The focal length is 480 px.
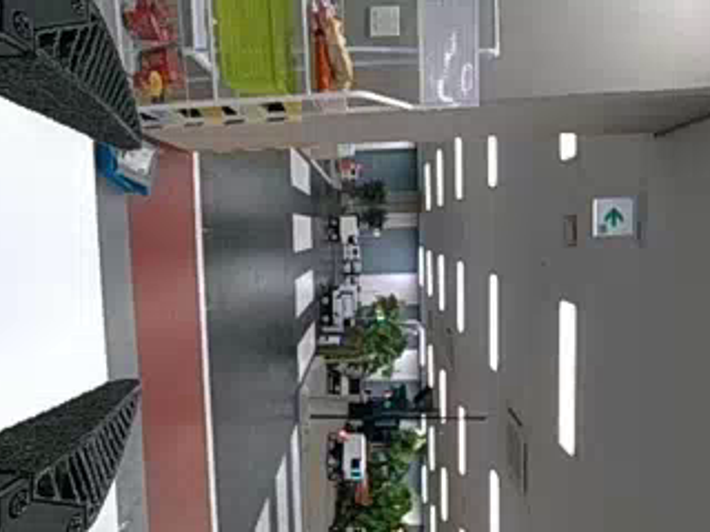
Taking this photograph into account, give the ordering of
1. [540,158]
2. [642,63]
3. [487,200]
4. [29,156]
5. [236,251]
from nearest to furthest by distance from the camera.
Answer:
[29,156] → [642,63] → [236,251] → [540,158] → [487,200]

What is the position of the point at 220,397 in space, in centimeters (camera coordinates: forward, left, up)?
(346.4, 98.4, -96.5)

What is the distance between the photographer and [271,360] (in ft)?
16.855

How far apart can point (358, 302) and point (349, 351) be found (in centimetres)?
212.0

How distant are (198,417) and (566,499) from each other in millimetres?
3206

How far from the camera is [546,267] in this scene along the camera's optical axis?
4.573 meters

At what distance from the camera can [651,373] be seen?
291.9 centimetres

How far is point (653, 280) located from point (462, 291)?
224.33 inches

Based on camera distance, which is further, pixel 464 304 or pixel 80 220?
pixel 464 304

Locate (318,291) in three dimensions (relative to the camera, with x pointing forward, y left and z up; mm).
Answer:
(9125, 707, -482)

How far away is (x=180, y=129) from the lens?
228.8 cm

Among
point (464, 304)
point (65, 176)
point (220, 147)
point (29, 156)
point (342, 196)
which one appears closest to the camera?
point (29, 156)

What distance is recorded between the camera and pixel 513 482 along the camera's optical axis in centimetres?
568.9

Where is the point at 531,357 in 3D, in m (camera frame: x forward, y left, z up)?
(5.053, -1.810, -0.949)

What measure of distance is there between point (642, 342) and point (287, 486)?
426.5cm

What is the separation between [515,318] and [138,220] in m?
4.478

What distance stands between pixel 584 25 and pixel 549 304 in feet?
9.976

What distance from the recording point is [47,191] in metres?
0.412

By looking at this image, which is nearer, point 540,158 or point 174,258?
point 174,258

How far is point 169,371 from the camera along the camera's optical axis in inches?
103.70

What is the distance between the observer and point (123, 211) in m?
2.129

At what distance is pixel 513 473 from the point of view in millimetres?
5685

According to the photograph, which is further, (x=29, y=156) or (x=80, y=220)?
(x=80, y=220)
